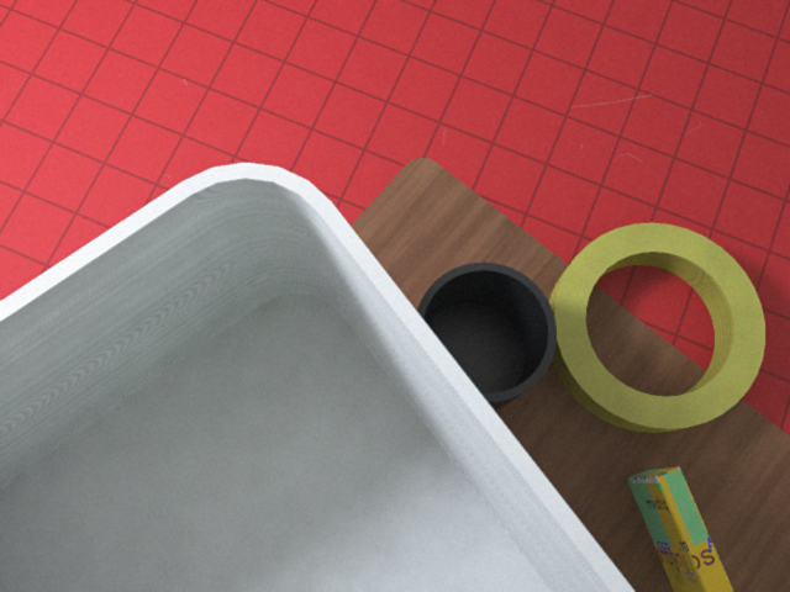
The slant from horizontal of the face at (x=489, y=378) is 0 deg.
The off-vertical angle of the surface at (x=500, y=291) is 0 deg.
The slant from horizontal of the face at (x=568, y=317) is 0 deg.
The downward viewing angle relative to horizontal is 75 deg.
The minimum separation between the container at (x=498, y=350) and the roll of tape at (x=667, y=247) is 9 millimetres.
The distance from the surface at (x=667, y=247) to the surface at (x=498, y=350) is 104 millimetres.
